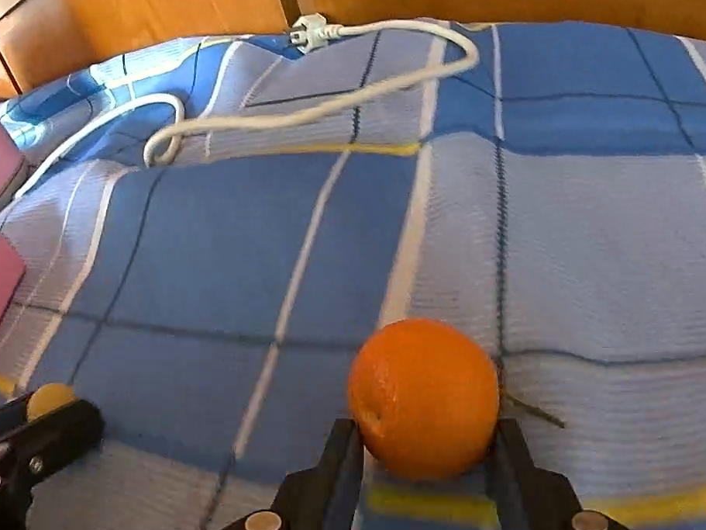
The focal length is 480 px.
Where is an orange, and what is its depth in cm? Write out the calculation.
Position in the image: (424, 388)
Edges: (423, 319), (423, 479)
Apparent span = 479 - 319 = 160 px
Physical span ≈ 4.0 cm
Depth = focal length × physical span / apparent span = 480 × 4.0 / 160 = 12.0 cm
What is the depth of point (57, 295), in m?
0.195
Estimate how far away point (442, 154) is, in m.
0.199
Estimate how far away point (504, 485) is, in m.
0.097
